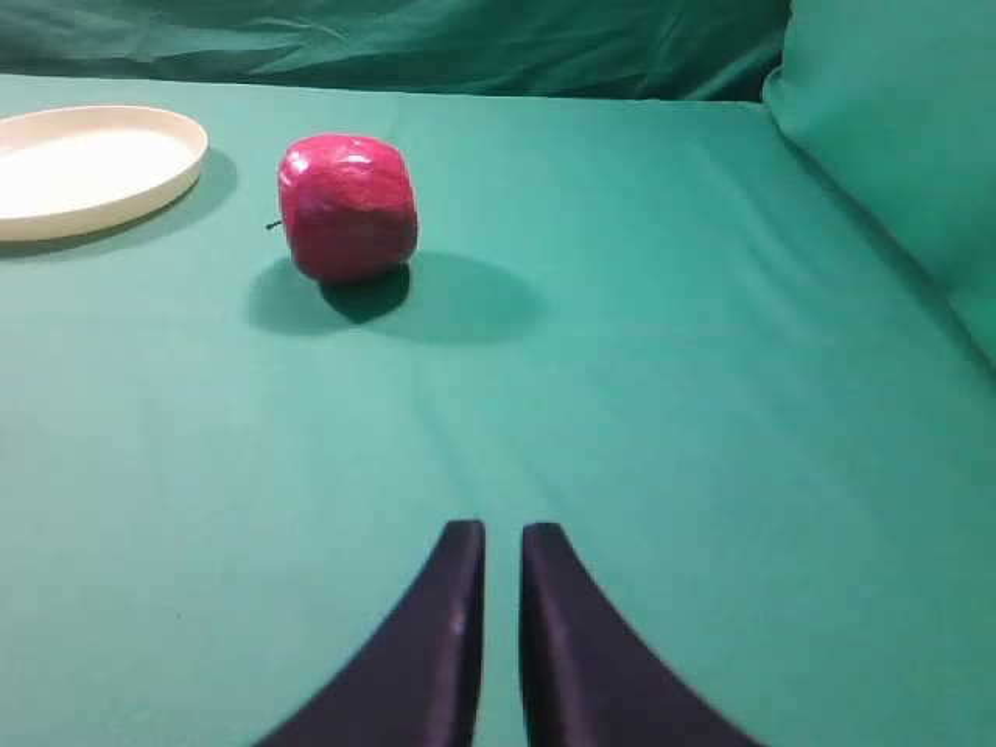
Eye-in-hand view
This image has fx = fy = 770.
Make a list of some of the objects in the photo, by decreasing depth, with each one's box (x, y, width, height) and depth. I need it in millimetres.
- beige plate: [0, 106, 209, 135], 570 mm
- red apple: [279, 134, 138, 151], 382 mm

